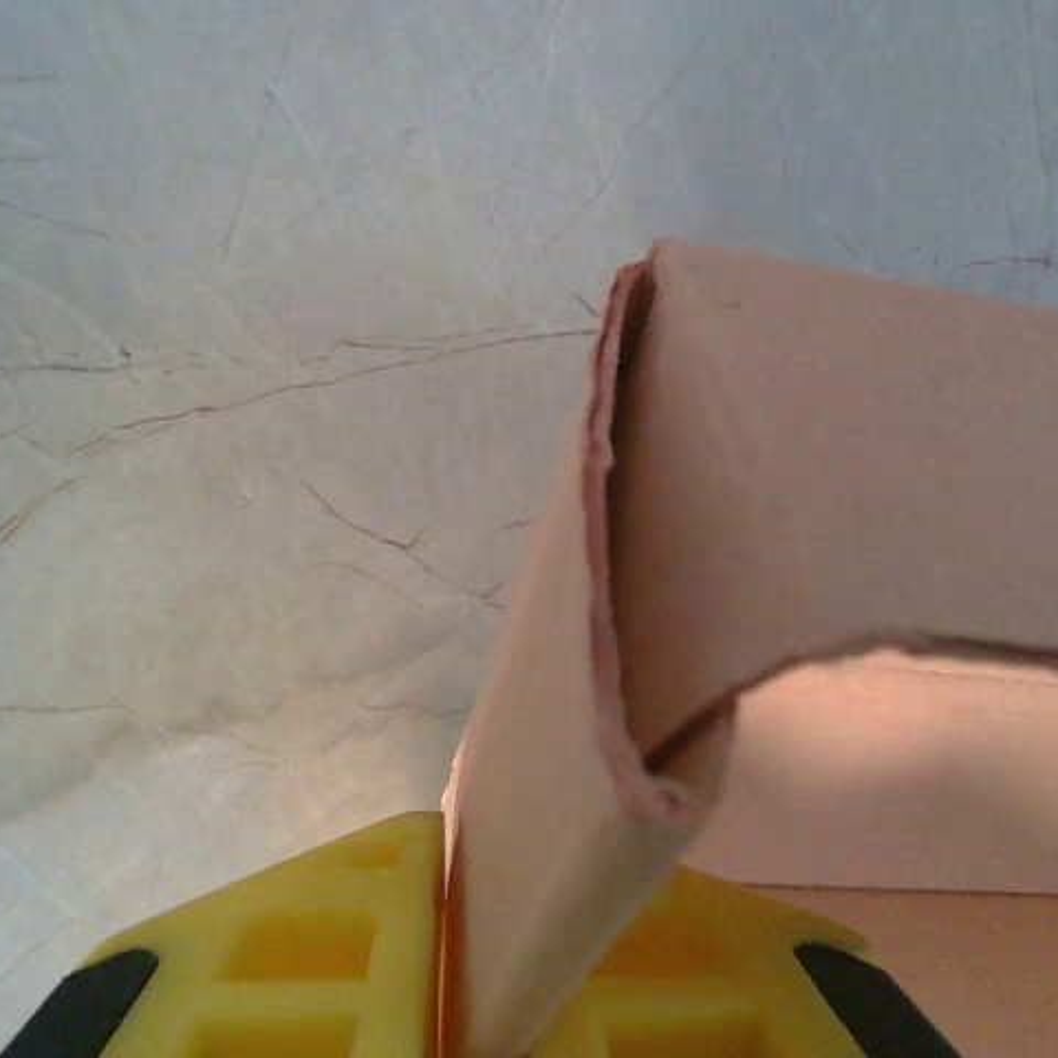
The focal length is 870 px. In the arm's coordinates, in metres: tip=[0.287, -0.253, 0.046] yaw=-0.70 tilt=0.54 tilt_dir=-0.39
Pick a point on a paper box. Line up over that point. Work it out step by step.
Paper box: pixel (873, 466)
Where the gripper would land: (367, 743)
Offset right in the image: about 0.009 m
Offset up in the image: about 0.050 m
Image right, in the arm's axes = (cos(yaw), sin(yaw)) = (cos(-0.70), sin(-0.70)) = (0.765, -0.644)
Image up, in the arm's axes = (-sin(yaw), cos(yaw)) = (0.644, 0.765)
Move = offset right * image right + offset up * image up = 0.009 * (0.765, -0.644) + 0.050 * (0.644, 0.765) = (0.039, 0.032) m
Target = tip + move = (0.287, -0.253) + (0.039, 0.032) = (0.326, -0.221) m
Length of the move = sqrt(0.039^2 + 0.032^2) = 0.050 m
Lined up already (within 0.02 m)? 0.050 >= 0.02, so no
